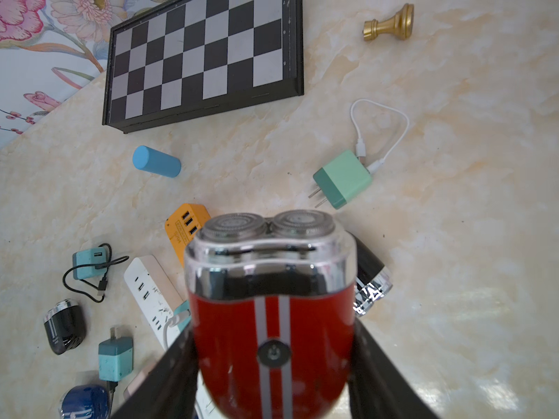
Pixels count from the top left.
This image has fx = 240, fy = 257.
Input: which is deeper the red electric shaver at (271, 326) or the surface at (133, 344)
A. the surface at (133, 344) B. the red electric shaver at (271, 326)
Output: A
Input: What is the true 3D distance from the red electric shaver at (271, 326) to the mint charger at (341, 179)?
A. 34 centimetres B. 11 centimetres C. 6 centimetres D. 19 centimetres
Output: D
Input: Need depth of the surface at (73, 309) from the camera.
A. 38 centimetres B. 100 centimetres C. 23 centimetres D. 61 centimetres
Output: A
